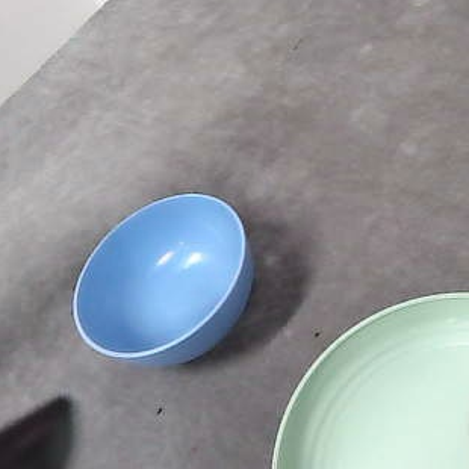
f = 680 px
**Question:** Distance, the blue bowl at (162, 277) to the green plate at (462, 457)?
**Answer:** 26.1cm

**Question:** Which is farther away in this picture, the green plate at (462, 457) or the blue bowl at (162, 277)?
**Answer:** the blue bowl

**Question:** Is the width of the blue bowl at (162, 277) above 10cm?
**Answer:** yes

